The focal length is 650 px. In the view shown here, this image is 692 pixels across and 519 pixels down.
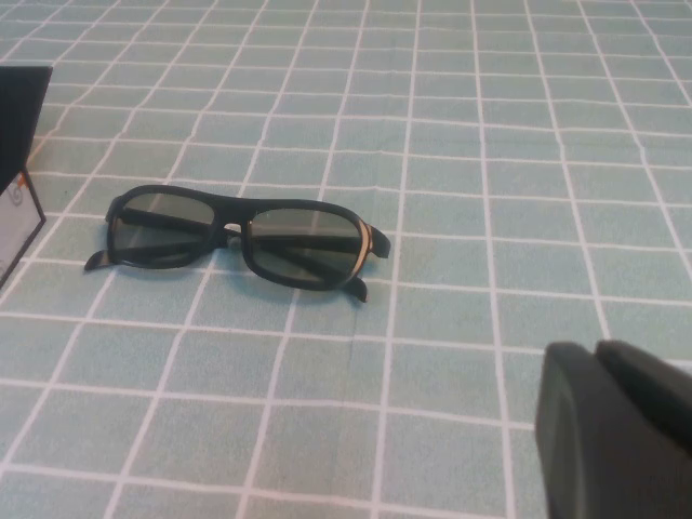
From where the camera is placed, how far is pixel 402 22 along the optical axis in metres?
0.576

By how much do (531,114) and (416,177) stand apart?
0.372 ft

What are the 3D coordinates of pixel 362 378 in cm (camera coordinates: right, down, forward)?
(1.1, 4.8, 27.8)

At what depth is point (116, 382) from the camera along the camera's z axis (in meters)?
0.281

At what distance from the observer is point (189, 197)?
356mm

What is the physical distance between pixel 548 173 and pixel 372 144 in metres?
0.111

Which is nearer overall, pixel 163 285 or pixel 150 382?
pixel 150 382

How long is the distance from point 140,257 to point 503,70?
31.5cm

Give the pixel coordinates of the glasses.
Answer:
[243,231]

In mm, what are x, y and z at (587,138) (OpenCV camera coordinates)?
(161, -82, 422)

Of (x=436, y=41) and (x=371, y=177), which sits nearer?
(x=371, y=177)

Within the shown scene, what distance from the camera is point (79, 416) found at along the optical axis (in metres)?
0.268

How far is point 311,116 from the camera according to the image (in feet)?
1.489

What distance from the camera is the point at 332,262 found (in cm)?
32.3

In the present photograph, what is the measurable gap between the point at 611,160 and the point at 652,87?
114 mm

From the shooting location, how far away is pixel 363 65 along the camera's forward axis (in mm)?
514

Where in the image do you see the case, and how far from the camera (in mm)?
(20, 130), 336 mm

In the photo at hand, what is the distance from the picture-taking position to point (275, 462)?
25.0 cm

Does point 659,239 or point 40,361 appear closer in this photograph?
point 40,361
